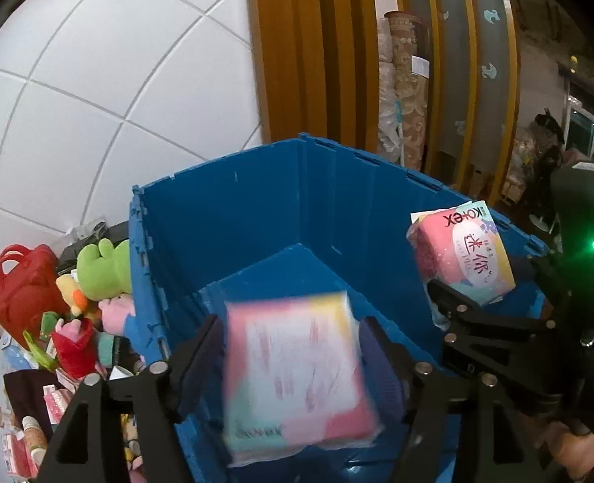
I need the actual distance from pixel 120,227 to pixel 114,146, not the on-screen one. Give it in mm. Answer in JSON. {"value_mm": 269}
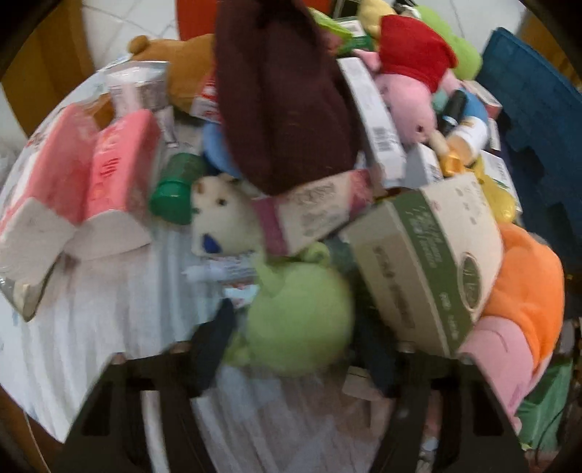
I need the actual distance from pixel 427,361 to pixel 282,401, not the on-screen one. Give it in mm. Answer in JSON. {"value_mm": 96}
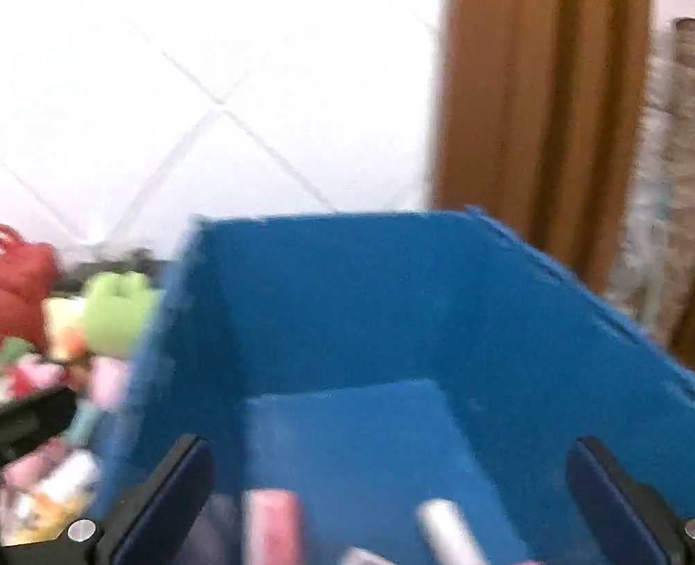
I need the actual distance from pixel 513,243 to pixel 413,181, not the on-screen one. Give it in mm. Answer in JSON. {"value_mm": 456}
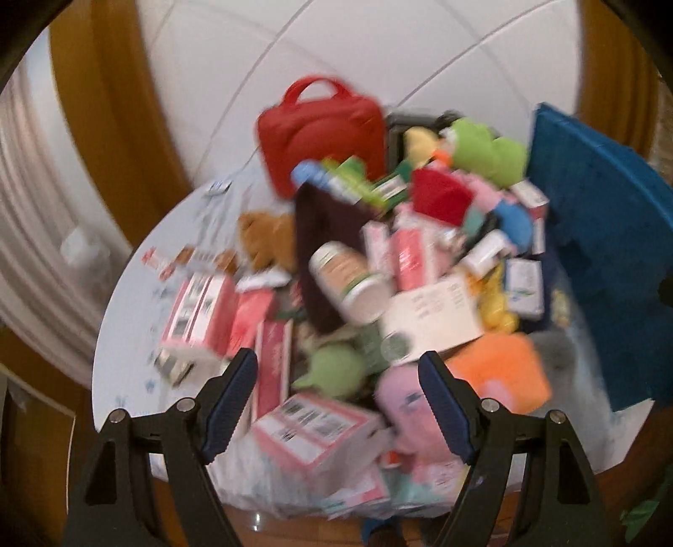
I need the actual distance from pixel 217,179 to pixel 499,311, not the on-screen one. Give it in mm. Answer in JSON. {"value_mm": 892}
